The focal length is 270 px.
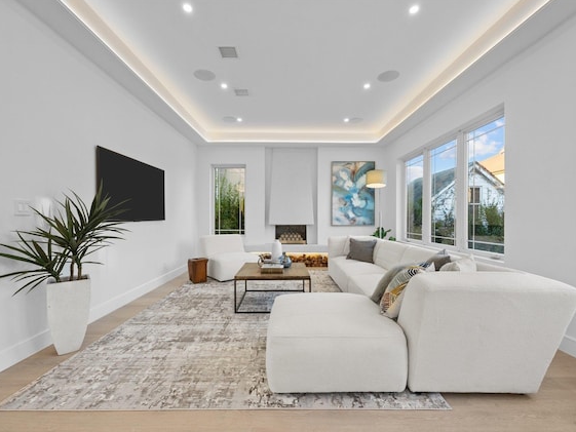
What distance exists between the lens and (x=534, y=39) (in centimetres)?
247

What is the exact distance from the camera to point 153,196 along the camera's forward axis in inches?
164

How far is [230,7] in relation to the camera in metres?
2.38

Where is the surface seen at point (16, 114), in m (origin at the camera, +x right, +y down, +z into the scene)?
(-2.12, -0.79, 2.13)

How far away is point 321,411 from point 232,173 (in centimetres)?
541

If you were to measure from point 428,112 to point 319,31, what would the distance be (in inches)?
93.0

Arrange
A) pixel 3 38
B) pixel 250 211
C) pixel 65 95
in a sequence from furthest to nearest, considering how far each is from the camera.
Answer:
1. pixel 250 211
2. pixel 65 95
3. pixel 3 38

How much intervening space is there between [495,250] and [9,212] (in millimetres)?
4714

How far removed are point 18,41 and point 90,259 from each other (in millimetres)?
1987

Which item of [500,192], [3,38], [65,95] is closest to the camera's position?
[3,38]

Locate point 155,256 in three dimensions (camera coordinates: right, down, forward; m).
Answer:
(-2.09, 0.64, 4.28)

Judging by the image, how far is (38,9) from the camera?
2.20 metres

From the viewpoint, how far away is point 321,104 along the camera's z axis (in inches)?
175

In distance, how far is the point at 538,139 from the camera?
2490 mm

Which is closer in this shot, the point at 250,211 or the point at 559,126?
the point at 559,126

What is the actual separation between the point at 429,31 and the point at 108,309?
455cm

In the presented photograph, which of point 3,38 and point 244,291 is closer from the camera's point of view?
point 3,38

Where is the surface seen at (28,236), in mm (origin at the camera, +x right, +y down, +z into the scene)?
(-2088, 166, 2183)

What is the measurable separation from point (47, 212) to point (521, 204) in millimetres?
4442

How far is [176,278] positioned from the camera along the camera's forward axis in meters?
4.84

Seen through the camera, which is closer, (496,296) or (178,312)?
(496,296)

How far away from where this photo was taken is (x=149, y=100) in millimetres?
3746

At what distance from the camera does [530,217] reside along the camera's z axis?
257 cm
